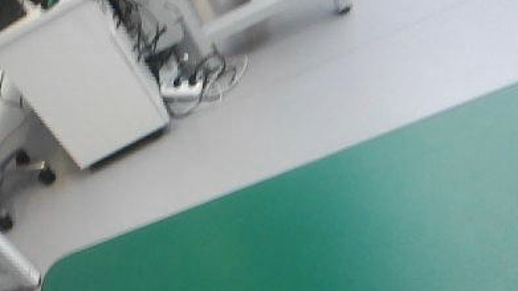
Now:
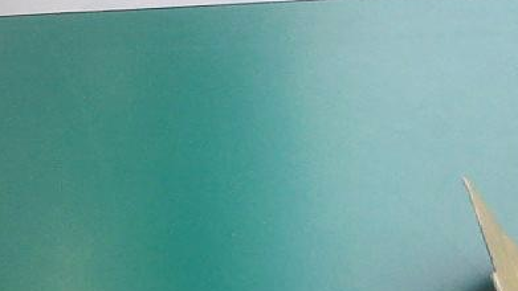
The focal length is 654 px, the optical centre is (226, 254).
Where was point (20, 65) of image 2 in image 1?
[97, 275]
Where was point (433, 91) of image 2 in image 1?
[404, 199]
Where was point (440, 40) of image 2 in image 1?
[402, 157]
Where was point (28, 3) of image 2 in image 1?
[126, 218]
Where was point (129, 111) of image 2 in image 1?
[177, 285]
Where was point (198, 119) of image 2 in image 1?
[228, 275]
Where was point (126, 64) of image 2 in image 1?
[170, 250]
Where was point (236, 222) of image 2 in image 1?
out of view
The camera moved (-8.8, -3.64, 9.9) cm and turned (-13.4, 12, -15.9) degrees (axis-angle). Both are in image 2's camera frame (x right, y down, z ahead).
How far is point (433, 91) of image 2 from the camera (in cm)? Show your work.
In image 1: (404, 199)
Lens distortion: small
Without the rotation = (404, 199) rotated by (13.4, -12, 15.9) degrees = (298, 79)
Disparity in x = 298 − 433 = -135 px
Pixels from centre = 298 − 226 = 72 px
Depth = (focal length × move right − pixels from centre × move ahead) ÷ disparity = (654 × (-8.8) − 72 × 9.9) ÷ (-135) = (-5755.2 − 712.8) ÷ (-135) = -6468 ÷ (-135) = 47.9 cm
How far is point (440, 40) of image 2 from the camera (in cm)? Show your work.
In image 1: (402, 157)
Lens distortion: small
Without the rotation = (402, 157) rotated by (13.4, -12, 15.9) degrees = (309, 36)
Disparity in x = 309 − 440 = -131 px
Pixels from centre = 309 − 226 = 83 px
Depth = (focal length × move right − pixels from centre × move ahead) ÷ disparity = (654 × (-8.8) − 83 × 9.9) ÷ (-131) = (-5755.2 − 821.7) ÷ (-131) = -6576.9 ÷ (-131) = 50.2 cm
